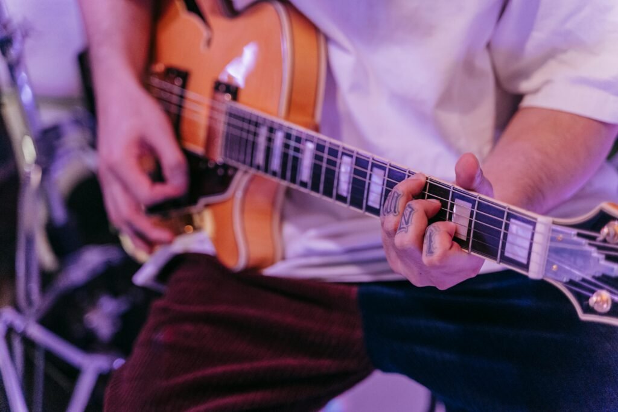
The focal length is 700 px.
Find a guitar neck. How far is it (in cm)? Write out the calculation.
Location: (372, 184)
Opposite edges: (224, 128), (545, 251)
Span in pixels = √((545 - 224)² + (251 - 128)²) = 344 px
Physical span ≈ 29.0 cm
Distance = focal length · physical span / span in pixels = 700 · 29.0 / 344 = 59.0 cm
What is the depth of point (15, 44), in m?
0.849
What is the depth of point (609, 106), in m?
0.591
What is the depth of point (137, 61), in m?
0.797
